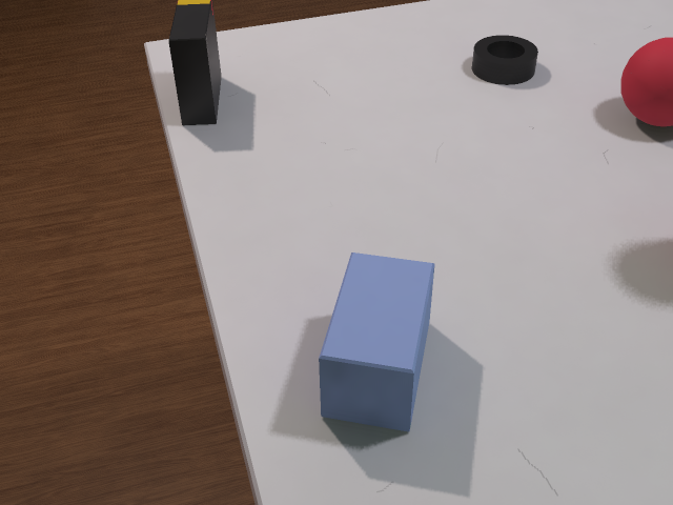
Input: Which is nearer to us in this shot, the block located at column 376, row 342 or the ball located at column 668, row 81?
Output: the block
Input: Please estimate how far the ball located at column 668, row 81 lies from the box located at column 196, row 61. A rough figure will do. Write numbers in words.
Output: thirty-five centimetres
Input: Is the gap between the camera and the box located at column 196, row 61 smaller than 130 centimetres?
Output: yes
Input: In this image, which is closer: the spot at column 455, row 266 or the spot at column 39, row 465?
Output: the spot at column 455, row 266
